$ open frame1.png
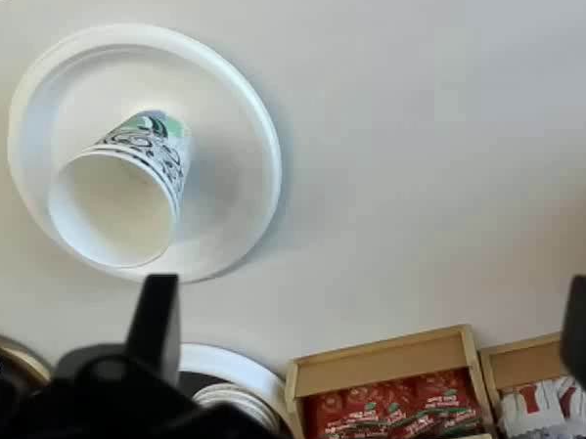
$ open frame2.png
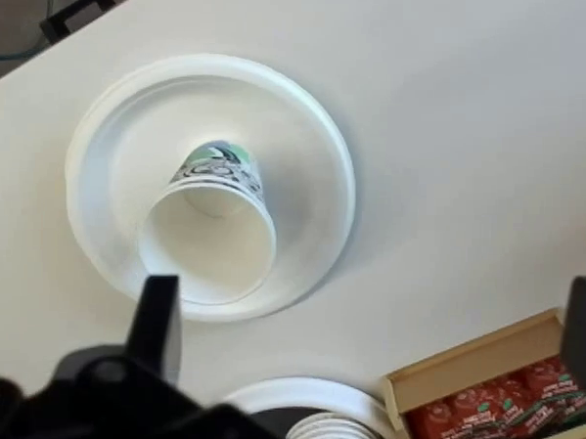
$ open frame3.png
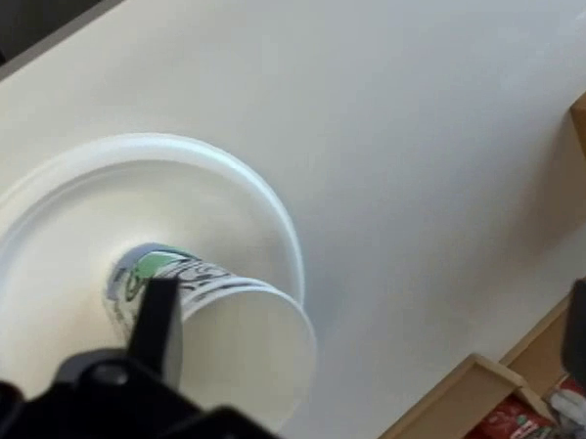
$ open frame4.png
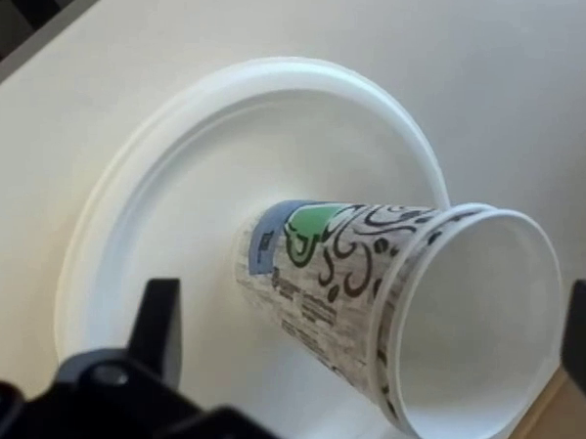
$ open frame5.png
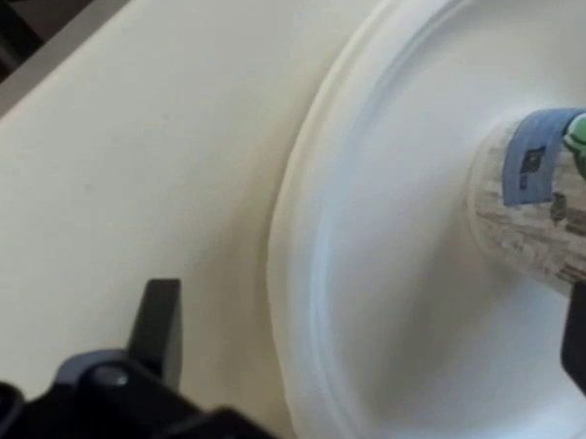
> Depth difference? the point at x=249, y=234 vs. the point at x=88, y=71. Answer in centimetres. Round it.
The point at x=249, y=234 sits 4 centimeters further back.
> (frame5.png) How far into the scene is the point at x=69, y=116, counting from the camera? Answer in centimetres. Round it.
That's 19 centimeters.
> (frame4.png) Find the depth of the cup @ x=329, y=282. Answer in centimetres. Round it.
27 centimeters.
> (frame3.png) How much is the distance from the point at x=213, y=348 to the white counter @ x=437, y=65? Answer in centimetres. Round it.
Just about 28 centimeters.
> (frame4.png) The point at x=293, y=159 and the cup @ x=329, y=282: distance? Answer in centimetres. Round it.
The distance is about 9 centimeters.
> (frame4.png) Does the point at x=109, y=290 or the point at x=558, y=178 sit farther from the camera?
The farther one is the point at x=558, y=178.
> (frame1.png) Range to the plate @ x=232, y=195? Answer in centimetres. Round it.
Roughly 59 centimeters from the viewpoint.
